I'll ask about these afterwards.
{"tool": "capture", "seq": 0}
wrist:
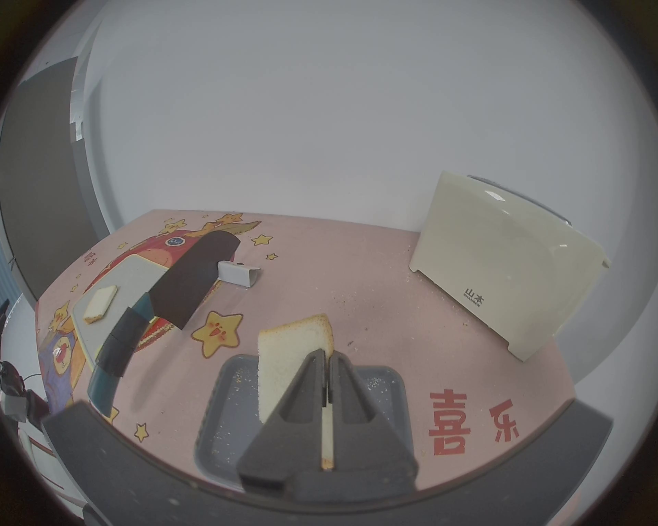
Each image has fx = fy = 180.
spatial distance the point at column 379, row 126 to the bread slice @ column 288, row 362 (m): 0.410
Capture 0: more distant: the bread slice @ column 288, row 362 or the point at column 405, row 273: point at column 405, row 273
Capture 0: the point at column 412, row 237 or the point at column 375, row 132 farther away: point at column 412, row 237
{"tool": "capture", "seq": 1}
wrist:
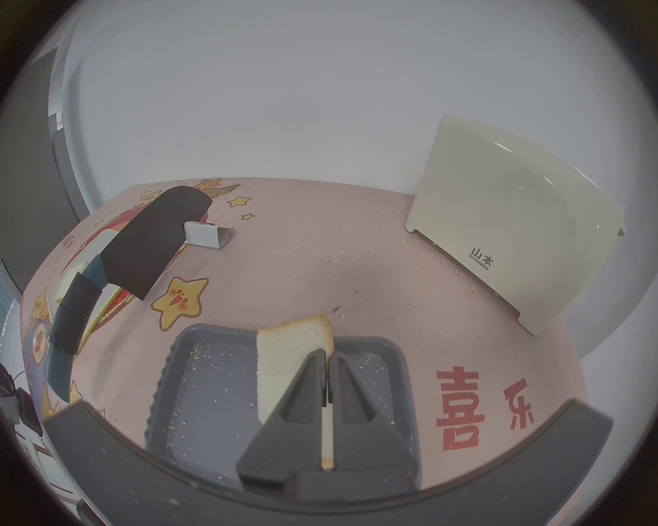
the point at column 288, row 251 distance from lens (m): 0.196
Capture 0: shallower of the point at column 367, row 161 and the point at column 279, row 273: point at column 279, row 273
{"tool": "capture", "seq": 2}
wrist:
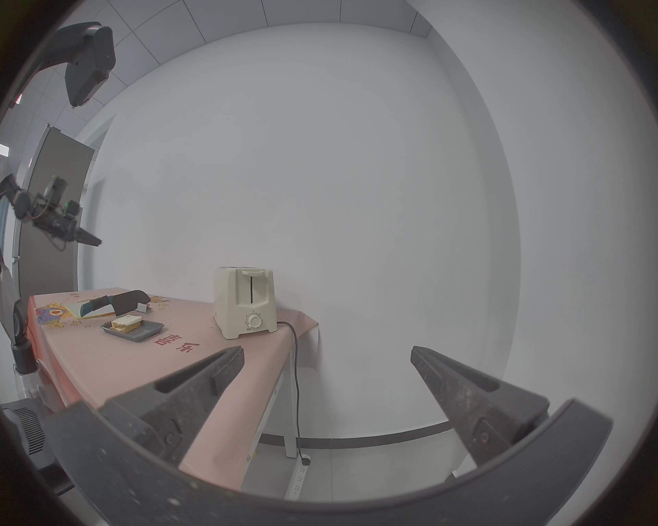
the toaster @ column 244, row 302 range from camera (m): 0.390
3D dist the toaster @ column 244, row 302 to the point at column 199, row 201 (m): 0.623
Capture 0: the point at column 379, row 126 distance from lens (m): 0.298
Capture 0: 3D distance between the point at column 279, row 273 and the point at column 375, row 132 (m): 0.329
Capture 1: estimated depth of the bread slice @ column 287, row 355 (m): 0.089
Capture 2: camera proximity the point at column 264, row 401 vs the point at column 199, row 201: point at column 264, row 401
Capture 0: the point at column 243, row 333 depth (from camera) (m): 0.178
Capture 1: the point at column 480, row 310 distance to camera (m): 0.148
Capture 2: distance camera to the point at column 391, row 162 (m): 0.707
